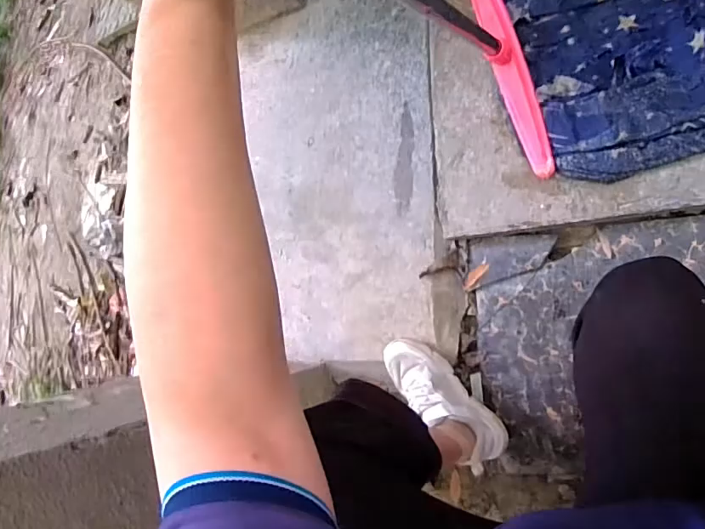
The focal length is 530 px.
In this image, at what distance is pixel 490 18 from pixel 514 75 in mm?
95

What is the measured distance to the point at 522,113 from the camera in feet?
2.269

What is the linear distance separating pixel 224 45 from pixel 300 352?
2.653ft

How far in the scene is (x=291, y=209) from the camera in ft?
3.235

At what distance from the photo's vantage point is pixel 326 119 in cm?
93.8

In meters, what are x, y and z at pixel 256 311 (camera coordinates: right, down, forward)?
(-0.051, 0.025, 0.271)

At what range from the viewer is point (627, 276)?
387mm

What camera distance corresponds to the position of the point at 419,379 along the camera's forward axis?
818 millimetres

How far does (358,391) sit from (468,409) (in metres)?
0.236

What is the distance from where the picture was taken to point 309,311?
0.985 m

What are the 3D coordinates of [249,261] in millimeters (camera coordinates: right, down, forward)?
(-53, -1, 266)

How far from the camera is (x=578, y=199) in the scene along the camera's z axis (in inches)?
27.05

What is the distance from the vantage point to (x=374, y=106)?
2.903 feet

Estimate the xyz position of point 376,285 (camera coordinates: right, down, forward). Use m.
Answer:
(0.041, 0.035, 0.898)

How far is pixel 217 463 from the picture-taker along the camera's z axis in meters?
0.236

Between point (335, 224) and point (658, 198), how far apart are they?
540 millimetres
